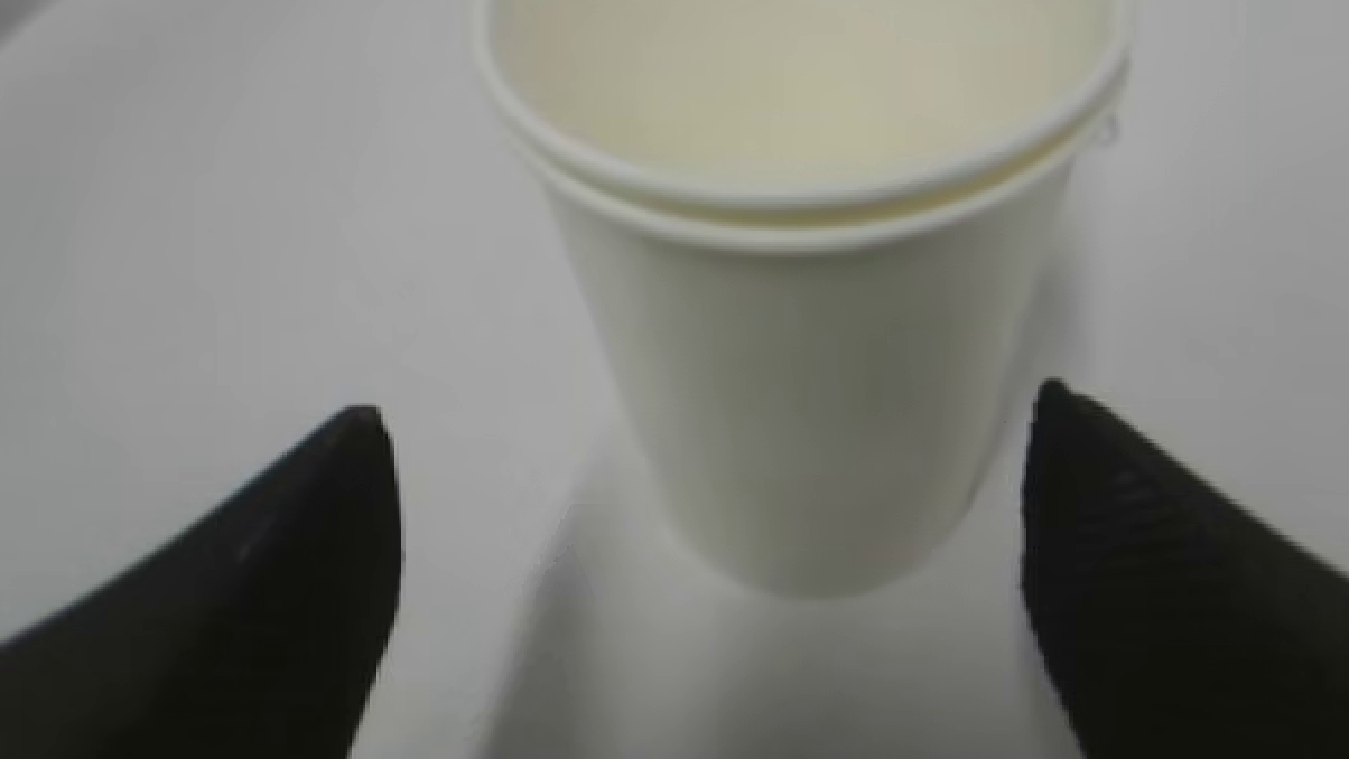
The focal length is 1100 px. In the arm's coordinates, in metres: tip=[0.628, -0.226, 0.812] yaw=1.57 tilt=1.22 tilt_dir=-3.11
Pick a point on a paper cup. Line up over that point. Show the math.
Paper cup: pixel (805, 220)
Where the gripper would land: (711, 467)
Offset right in the picture ~ 0.010 m
Offset up in the picture ~ 0.004 m
Picture right, in the arm's axes = (cos(yaw), sin(yaw)) = (cos(1.57), sin(1.57)) = (0.001, 1.000)
Picture up, in the arm's axes = (-sin(yaw), cos(yaw)) = (-1.000, 0.001)
Move = offset right * picture right + offset up * picture up = 0.010 * (0.001, 1.000) + 0.004 * (-1.000, 0.001) = (-0.004, 0.010) m
New position = tip + move = (0.628, -0.226) + (-0.004, 0.010) = (0.624, -0.216) m
Distance to move = sqrt((-0.004)**2 + 0.010**2) = 0.011 m
Lined up already (within 0.02 m)? 0.011 < 0.02, so yes
